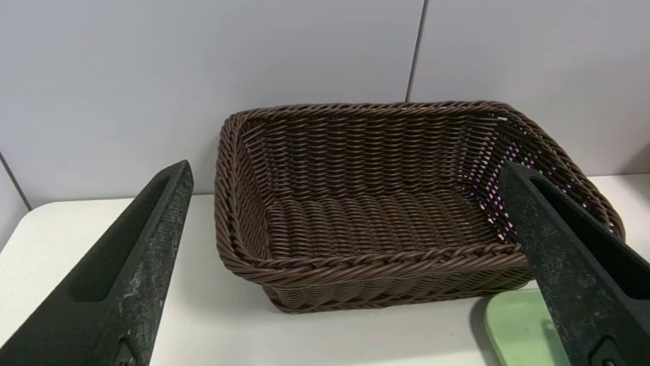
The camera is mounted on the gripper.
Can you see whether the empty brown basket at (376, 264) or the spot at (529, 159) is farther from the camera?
the spot at (529, 159)
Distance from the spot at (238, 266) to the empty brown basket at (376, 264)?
90 millimeters
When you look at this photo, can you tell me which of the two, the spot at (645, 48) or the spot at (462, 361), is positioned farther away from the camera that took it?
the spot at (645, 48)
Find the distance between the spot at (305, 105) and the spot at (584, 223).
326 millimeters
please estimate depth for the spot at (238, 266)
265 millimeters
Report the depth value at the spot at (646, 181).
524 millimeters
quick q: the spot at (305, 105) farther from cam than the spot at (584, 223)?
yes
